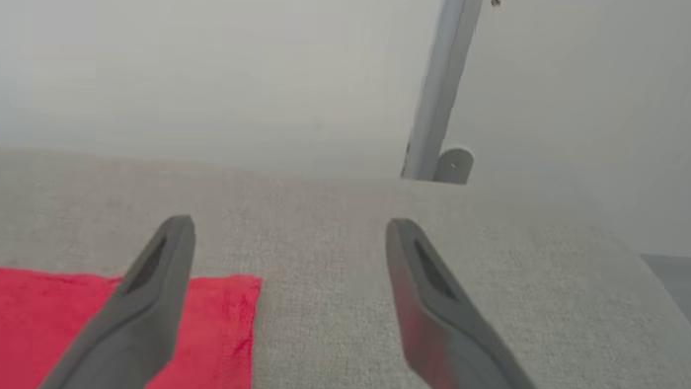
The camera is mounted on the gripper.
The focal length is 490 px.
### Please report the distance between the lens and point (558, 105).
23.7 inches

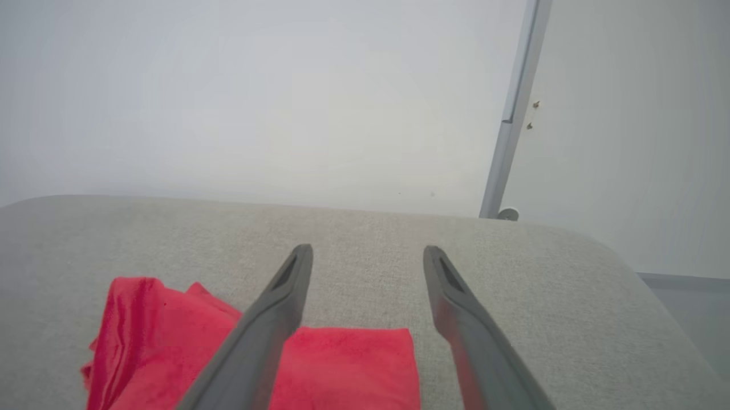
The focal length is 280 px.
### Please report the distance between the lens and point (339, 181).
23.0 inches

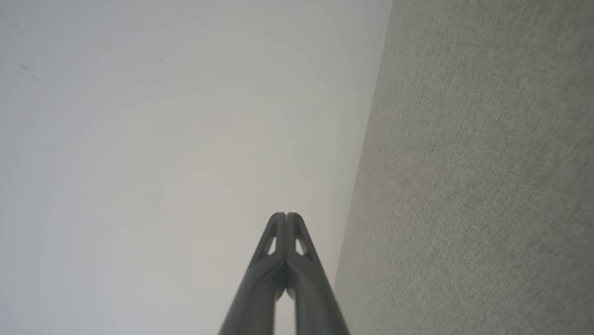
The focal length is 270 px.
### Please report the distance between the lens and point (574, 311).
4.5 inches

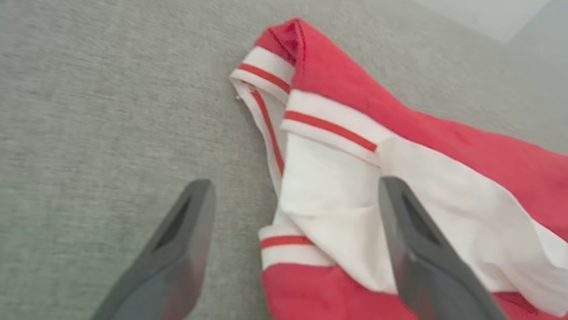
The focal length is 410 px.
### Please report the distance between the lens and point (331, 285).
5.7 inches

